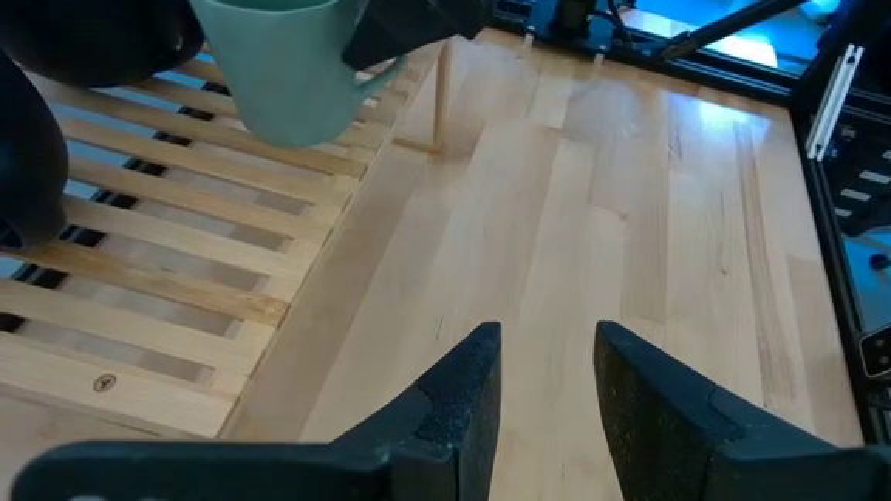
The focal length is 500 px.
**Question:** If we want the gripper farther from the black mug @ [33, 141], do we nudge it right or left?
A: left B: right
**Answer:** B

**Question:** vertically in the picture, does the green mug @ [276, 14] go down or up to reach the black mug @ [33, 141]?
A: down B: up
**Answer:** A

**Question:** In the picture, is the black mug @ [33, 141] further left or further right than the green mug @ [276, 14]?
A: right B: left
**Answer:** B

**Question:** Judging by the picture, is the gripper right of the handle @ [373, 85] or left of it?
A: right B: left
**Answer:** A

